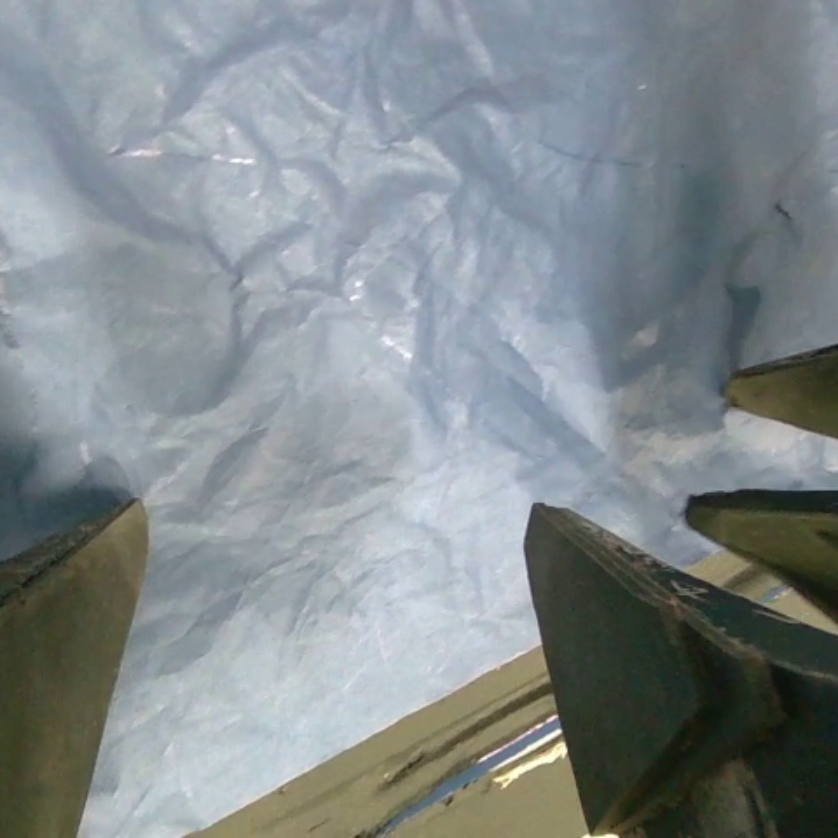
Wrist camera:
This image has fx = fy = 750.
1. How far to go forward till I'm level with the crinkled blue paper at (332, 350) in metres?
about 0.032 metres
